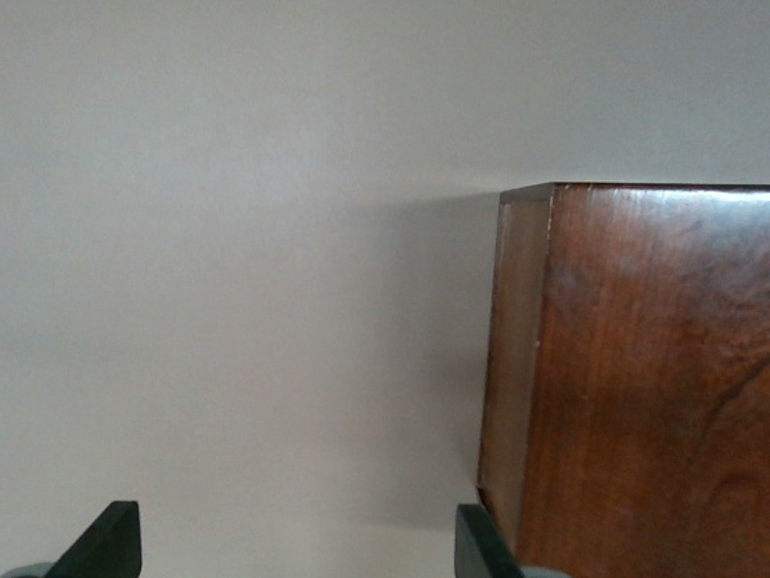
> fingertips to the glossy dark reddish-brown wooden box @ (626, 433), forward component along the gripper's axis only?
Around 22.7 centimeters forward.
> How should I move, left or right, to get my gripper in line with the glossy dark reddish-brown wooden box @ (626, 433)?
Hmm, right.
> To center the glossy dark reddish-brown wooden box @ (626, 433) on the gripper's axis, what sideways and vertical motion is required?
Go 22.7 centimeters right and 3.4 centimeters down.
